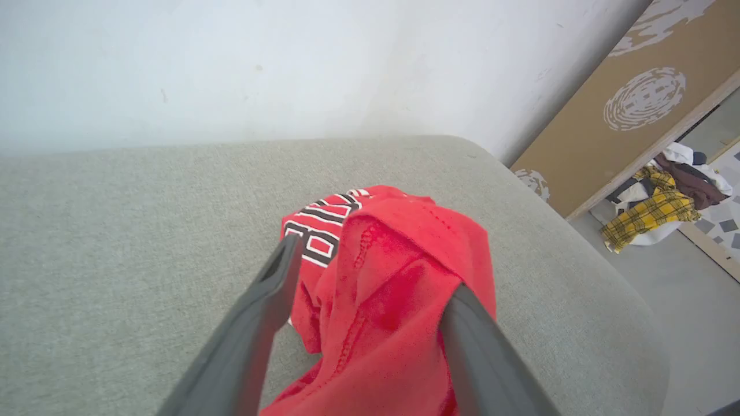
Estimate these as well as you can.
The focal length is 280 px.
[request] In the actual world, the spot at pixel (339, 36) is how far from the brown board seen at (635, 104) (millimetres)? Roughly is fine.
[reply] 787
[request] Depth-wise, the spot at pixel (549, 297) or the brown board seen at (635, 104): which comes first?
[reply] spot at pixel (549, 297)
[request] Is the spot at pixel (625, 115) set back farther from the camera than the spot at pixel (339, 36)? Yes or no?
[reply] yes
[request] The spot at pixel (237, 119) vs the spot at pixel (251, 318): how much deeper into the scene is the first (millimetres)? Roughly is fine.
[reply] 381
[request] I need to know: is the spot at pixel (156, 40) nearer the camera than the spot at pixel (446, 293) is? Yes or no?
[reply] no
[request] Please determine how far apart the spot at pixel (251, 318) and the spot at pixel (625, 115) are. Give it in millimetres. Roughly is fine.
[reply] 1003
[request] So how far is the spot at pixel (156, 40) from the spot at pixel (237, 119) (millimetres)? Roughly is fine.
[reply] 145
